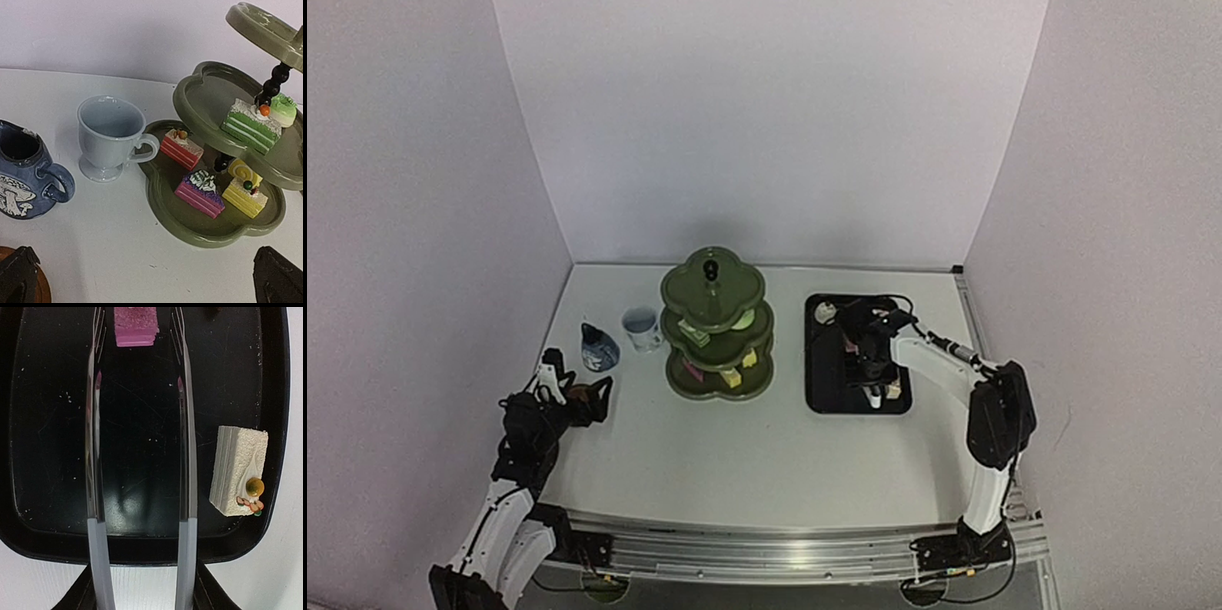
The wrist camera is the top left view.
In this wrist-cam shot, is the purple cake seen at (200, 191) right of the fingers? yes
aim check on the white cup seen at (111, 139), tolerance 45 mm no
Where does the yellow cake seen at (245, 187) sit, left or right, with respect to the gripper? Measured against the claw, the yellow cake seen at (245, 187) lies right.
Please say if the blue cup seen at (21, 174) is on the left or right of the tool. The blue cup seen at (21, 174) is positioned to the gripper's left.
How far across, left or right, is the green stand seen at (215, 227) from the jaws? The lateral offset of the green stand seen at (215, 227) from the gripper fingertips is 95 mm to the right.
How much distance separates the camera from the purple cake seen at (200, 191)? Along the camera's viewing axis, the purple cake seen at (200, 191) is 350 mm out.
